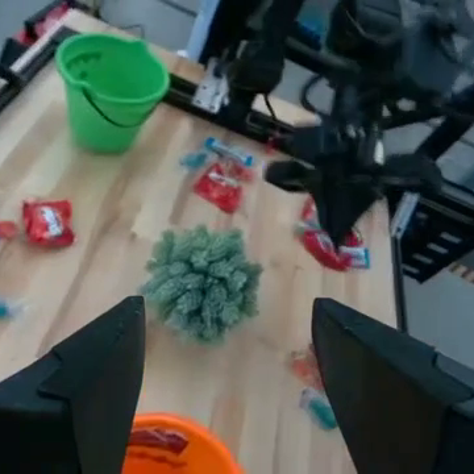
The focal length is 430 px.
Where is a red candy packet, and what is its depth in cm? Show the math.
Position in the image: (46, 215)
Edges: (25, 223), (70, 223)
Apparent size = 70 - 25 = 45 px
Actual size: about 5.8 cm
Depth = focal length * actual size / apparent size = 430 * 5.8 / 45 = 55.4 cm
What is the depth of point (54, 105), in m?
0.736
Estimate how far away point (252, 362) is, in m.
0.572
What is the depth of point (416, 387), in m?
0.065
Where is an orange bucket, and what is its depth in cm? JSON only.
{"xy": [171, 447], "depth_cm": 39.6}
